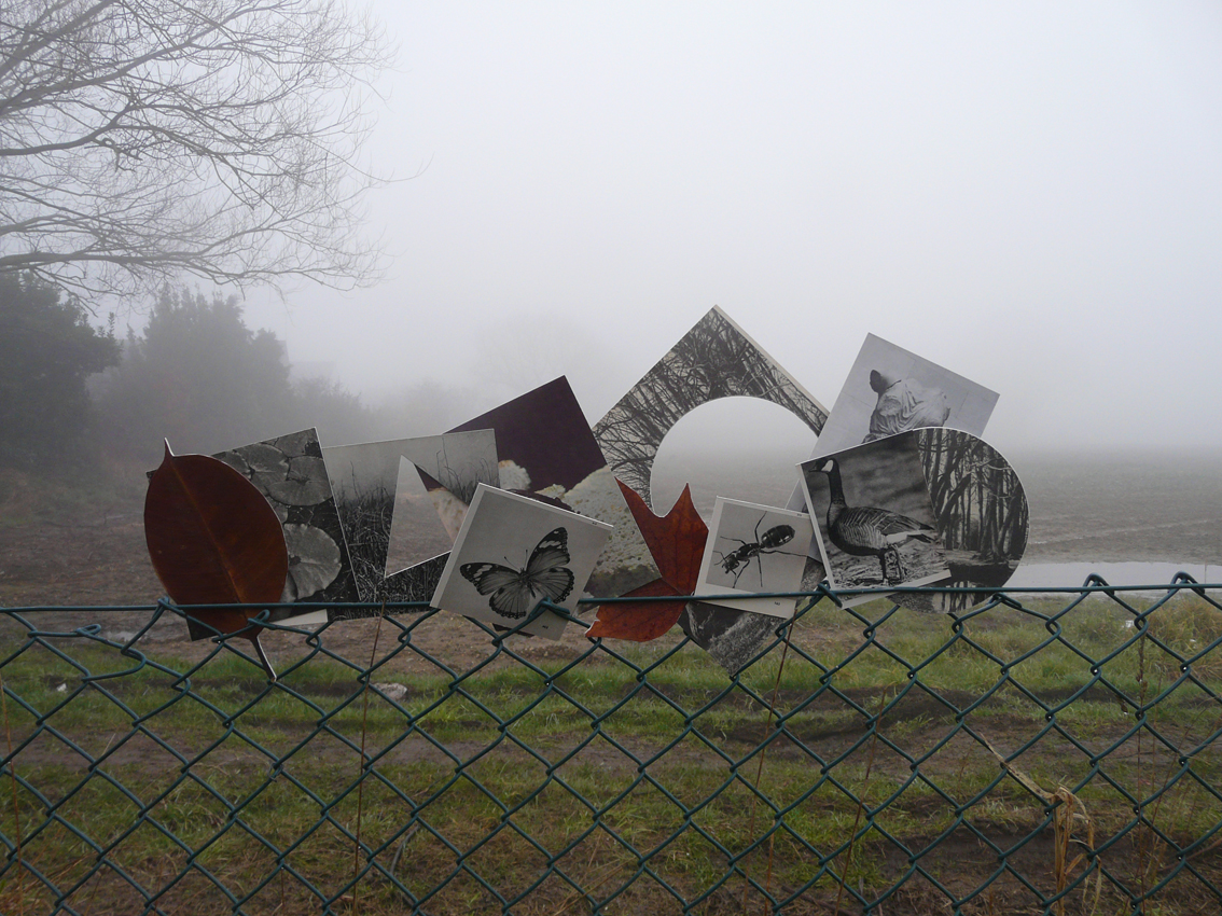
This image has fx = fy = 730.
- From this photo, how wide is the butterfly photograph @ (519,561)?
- approx. 107 mm
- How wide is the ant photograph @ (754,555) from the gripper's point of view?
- approx. 80 mm
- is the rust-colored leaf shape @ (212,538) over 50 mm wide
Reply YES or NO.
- YES
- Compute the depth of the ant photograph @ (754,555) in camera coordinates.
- approx. 547 mm
